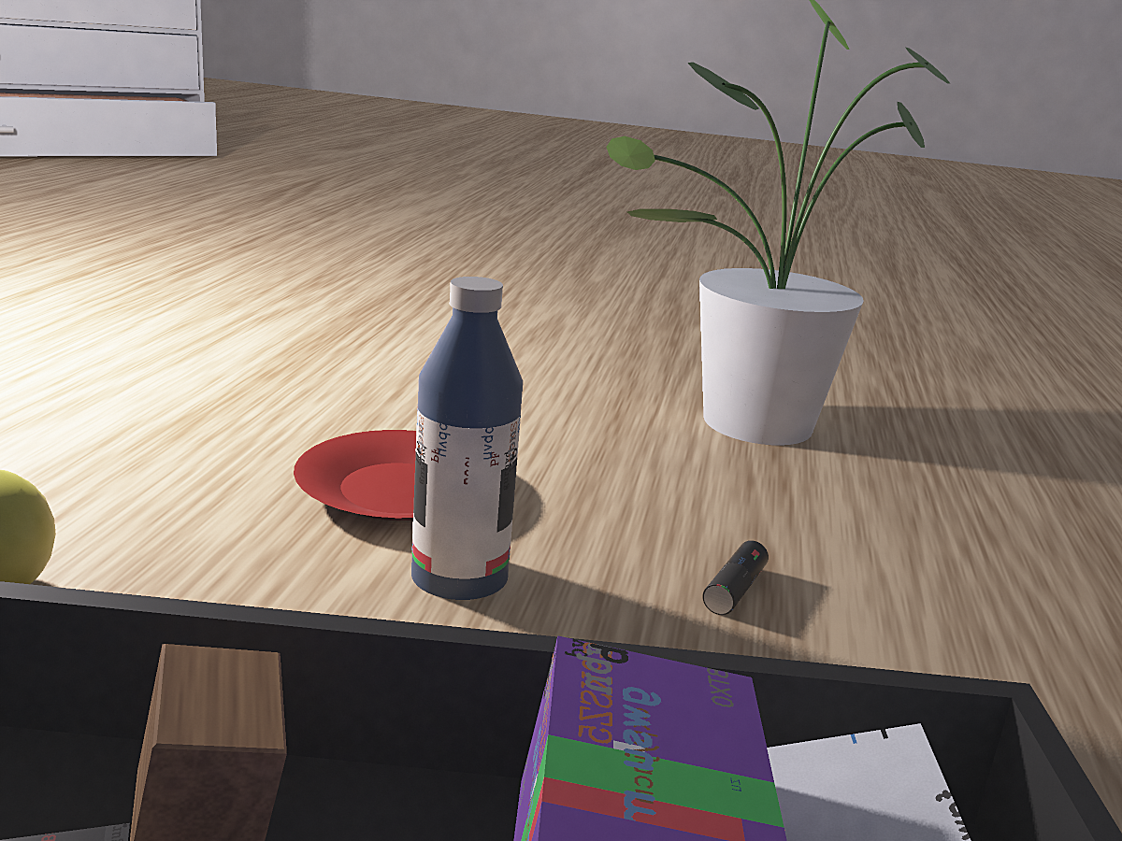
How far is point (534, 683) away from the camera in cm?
47.4

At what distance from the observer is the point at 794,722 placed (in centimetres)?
47.6

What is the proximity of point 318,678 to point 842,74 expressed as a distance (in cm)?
304.9

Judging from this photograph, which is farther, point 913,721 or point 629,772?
point 913,721

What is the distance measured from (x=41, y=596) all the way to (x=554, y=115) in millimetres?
3070

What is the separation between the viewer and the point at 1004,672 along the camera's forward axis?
2.030 ft

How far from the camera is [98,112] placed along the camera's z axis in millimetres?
1881

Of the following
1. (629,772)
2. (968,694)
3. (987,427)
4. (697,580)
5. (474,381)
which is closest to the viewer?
(629,772)

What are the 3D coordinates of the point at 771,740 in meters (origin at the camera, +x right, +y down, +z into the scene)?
(0.097, 0.147, 0.480)

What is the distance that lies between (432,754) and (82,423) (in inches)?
19.43

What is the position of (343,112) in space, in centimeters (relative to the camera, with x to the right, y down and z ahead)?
(-61.3, -86.9, 294.8)

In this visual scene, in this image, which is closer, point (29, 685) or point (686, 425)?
point (29, 685)

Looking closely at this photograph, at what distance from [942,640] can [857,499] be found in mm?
197

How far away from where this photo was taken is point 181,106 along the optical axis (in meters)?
1.954

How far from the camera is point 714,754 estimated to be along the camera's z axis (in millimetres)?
346

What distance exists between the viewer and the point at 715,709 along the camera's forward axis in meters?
0.370

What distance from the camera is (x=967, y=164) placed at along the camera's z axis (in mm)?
3088
